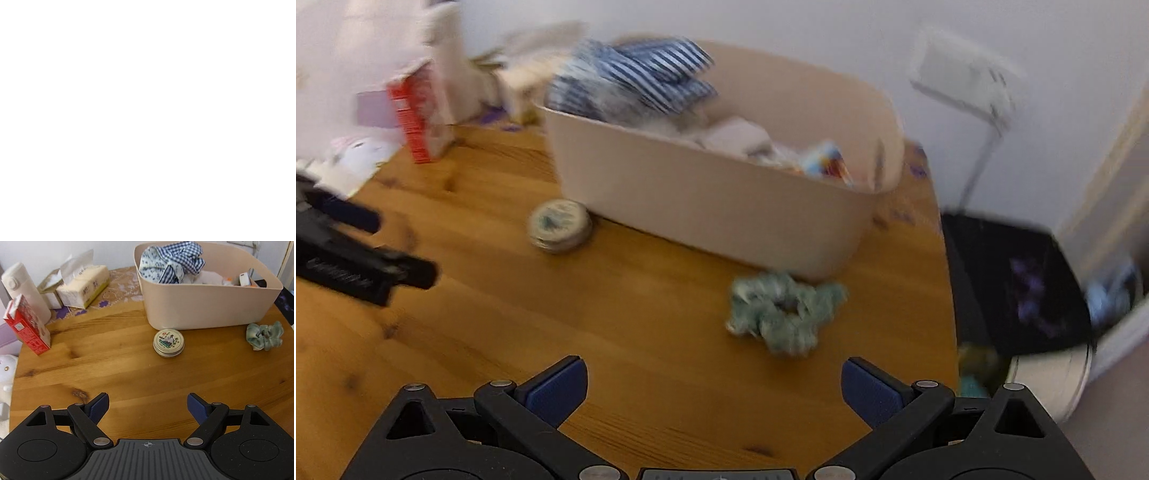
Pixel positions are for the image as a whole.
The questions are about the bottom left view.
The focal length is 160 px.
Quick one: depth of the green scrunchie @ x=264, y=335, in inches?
10.6 in

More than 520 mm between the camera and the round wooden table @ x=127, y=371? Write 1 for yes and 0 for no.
0

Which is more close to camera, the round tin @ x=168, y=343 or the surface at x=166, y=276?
The surface at x=166, y=276

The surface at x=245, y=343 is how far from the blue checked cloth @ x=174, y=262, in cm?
21.1 cm

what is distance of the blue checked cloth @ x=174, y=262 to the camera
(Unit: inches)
7.6 in

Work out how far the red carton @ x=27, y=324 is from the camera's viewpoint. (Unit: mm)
226 mm

